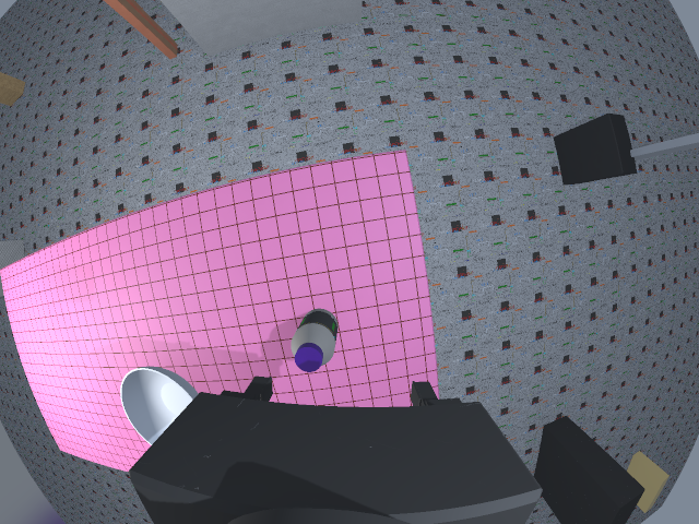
Prompt: Determine the additional camera distance of the surface at (66,203) over the bottle at (315,340).
1) 483 mm
2) 959 mm
Response: 2

Prompt: Could you estimate how far the bowl at (154,400) is from the camera?
1) 192 mm
2) 290 mm
3) 438 mm
4) 662 mm
Response: 3

Prompt: camera to the surface at (552,416) longer than camera to the surface at (210,334)?
1) No
2) Yes
Response: 2

